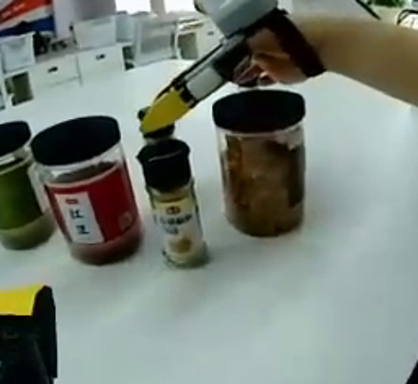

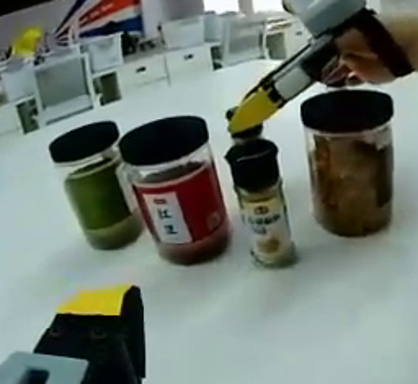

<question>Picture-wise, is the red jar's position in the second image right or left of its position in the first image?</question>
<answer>Right.</answer>
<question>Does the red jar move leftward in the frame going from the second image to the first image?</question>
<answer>Yes.</answer>
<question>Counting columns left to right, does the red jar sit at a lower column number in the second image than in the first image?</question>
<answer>No.</answer>
